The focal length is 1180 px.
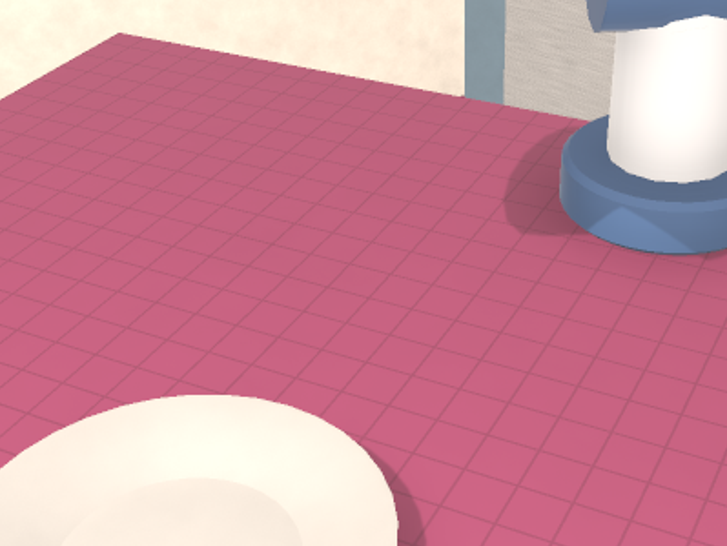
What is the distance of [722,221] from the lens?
0.662 metres

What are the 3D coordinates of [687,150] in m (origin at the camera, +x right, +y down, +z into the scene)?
(0.184, -0.070, 0.665)

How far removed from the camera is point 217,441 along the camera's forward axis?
0.541m

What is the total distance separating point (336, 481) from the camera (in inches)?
20.11

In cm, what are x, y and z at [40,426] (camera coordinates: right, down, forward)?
(-15.6, 7.5, 57.4)

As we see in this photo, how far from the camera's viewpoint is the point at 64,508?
0.514m

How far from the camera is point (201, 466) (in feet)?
1.755

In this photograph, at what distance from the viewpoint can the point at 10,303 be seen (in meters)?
0.667

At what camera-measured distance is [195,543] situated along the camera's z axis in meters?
0.498

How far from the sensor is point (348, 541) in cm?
48.2

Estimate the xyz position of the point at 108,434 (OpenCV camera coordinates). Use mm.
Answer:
(-116, 74, 542)

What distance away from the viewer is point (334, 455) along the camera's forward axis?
0.521 meters
